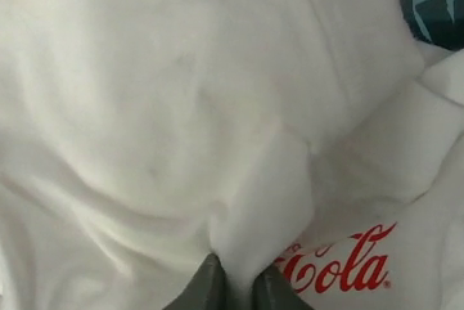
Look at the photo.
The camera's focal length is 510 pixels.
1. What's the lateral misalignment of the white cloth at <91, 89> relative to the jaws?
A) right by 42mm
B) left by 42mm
B
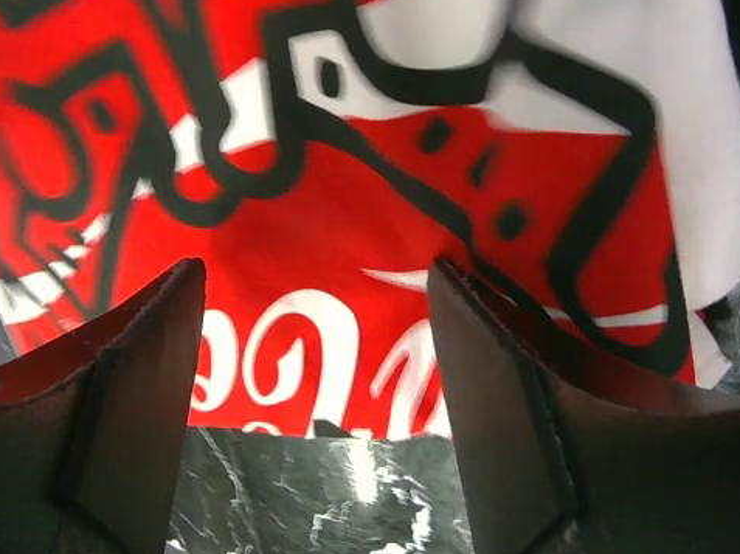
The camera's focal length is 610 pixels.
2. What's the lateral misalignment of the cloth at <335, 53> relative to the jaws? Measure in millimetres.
Right by 5mm
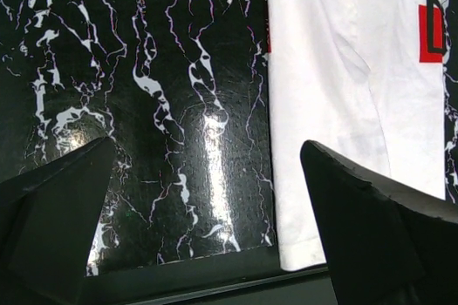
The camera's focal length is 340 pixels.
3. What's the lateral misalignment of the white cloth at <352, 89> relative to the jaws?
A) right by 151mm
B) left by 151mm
A
